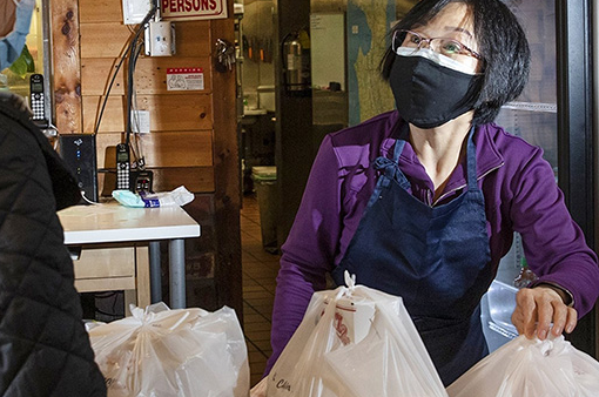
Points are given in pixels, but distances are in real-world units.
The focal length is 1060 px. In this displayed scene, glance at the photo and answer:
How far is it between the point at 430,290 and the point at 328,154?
0.36m

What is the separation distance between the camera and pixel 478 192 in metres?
2.16

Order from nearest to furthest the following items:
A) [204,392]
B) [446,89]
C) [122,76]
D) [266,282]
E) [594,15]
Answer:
[204,392]
[446,89]
[594,15]
[122,76]
[266,282]

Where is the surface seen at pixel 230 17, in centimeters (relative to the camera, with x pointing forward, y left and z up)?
(582, 38, 99)

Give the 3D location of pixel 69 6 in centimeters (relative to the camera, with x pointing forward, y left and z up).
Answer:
(573, 124, 103)

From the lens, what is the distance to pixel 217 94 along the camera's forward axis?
5.91 meters

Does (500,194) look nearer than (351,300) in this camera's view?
No

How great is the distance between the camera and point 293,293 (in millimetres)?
2132

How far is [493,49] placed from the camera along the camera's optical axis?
2127 mm

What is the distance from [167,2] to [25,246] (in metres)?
4.84

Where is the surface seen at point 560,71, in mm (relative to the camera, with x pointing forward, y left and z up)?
(2572, -628, 305)

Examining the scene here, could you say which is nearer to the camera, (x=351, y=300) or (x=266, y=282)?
(x=351, y=300)

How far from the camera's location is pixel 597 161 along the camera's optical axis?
8.41ft

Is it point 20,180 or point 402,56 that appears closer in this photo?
point 20,180

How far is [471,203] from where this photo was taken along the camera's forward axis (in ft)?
7.07

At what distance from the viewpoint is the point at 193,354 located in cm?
142

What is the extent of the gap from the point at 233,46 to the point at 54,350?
16.4 feet

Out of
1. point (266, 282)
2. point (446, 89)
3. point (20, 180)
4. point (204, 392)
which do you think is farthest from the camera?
point (266, 282)

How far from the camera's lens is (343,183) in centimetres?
220

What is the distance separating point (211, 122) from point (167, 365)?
4578 mm

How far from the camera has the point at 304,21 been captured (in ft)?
27.8

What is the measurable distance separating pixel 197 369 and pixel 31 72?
4566 millimetres

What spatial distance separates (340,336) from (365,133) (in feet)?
2.69
